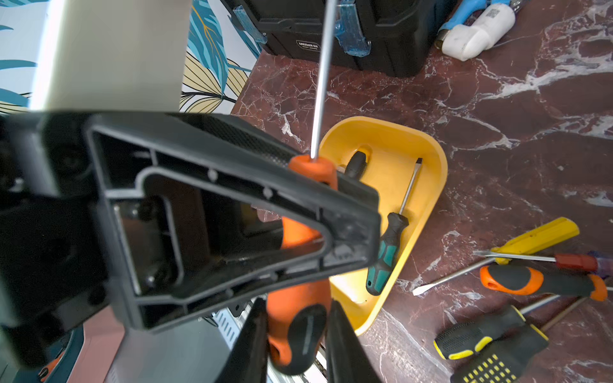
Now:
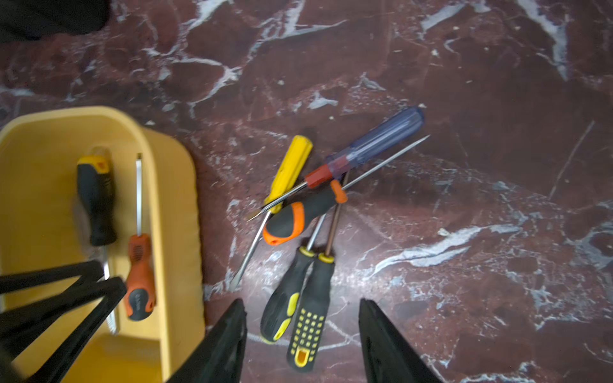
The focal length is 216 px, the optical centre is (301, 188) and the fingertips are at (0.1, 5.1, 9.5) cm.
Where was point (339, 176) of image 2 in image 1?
[602, 275]
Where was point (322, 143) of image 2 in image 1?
[586, 236]
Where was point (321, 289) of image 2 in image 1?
[523, 353]
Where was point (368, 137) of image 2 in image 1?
out of view
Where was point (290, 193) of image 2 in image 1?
[527, 257]
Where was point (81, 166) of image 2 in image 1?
[358, 152]
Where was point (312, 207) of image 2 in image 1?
[555, 284]
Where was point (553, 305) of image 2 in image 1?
out of view
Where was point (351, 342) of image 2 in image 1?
out of view
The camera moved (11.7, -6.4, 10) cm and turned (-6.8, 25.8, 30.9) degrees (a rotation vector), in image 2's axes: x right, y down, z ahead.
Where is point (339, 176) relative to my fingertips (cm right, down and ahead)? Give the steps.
Same point in image 1: (602, 275)
Lens distortion: small
Without the rotation = (602, 275) rotated by (6.8, -25.8, -30.9) degrees = (416, 135)
Shift in x = 416 - 339 = 77 px
Pixels from centre = 416 - 301 = 115 px
Depth = (focal length × move right - pixels from centre × move ahead) / shift = (216 × 11.7 - 115 × 10) / 77 = (2527.2 - 1150) / 77 = 1377.2 / 77 = 17.9 cm
Right of the camera = (x - centre x) × depth / focal length = (339 - 301) × 17.9 / 216 = 3.1 cm
Down from the camera = (y - centre y) × depth / focal length = (176 - 188) × 17.9 / 216 = -1.0 cm
Offset = (right, down, depth) - fingertips = (3.1, -1.0, 17.9) - (0.1, 5.1, 9.5) = (3.0, -6.1, 8.4) cm
If I closed now, would that point be between the fingertips? no
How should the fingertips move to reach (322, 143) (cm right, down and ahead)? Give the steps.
Same point in image 1: (586, 236)
Lens distortion: small
Without the rotation = (586, 236) rotated by (6.8, -25.8, -30.9) degrees = (400, 115)
Shift in x = 400 - 322 = 78 px
Pixels from centre = 400 - 301 = 99 px
Depth = (focal length × move right - pixels from centre × move ahead) / shift = (216 × 11.7 - 99 × 10) / 78 = (2527.2 - 990) / 78 = 1537.2 / 78 = 19.7 cm
Right of the camera ≈ 2.0 cm
Down from the camera ≈ -3.9 cm
Offset = (right, down, depth) - fingertips = (2.0, -3.9, 19.7) - (0.1, 5.1, 9.5) = (1.9, -9.0, 10.2) cm
If I closed now, would that point be between the fingertips? no
